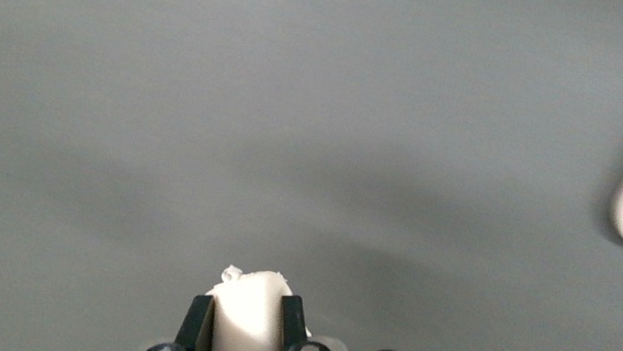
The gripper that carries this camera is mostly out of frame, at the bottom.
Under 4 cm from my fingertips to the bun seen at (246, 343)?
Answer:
yes
